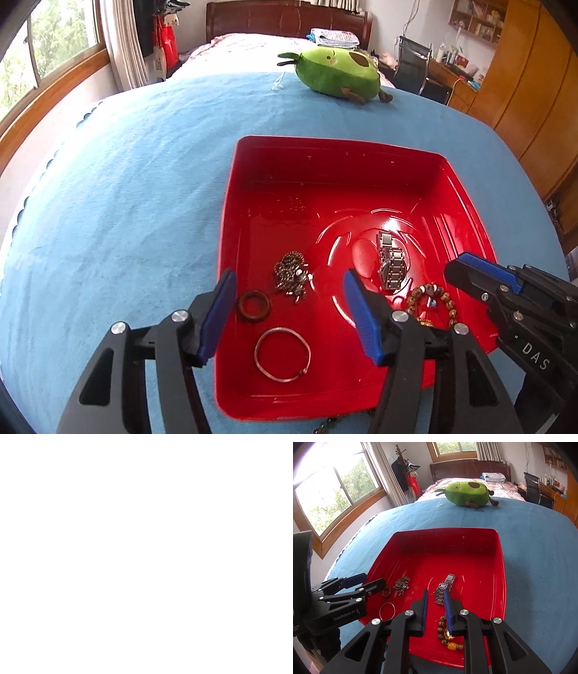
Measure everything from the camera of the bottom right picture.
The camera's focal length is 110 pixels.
Please tell me whether the red tray @ (501, 570) or the green avocado plush @ (467, 493) is farther from the camera. Reply in plain English. -> The green avocado plush is more distant.
I'd like the distance from the camera to point (424, 475). Reply in plain English. -> Roughly 188.9 centimeters from the viewpoint.
What depth does the camera see point (400, 556) at? Reply in plain English. -> The camera is 29.8 centimeters from point (400, 556).
Can you tell me which is farther away, point (380, 616) or point (489, 482)? Reply in plain English. -> Point (489, 482) is the farther one.
the depth at point (411, 485)? Reply in plain English. -> 172.2 centimeters, roughly.
distance camera point (445, 653)
Reply in plain English. -> It's 13.3 centimeters away.
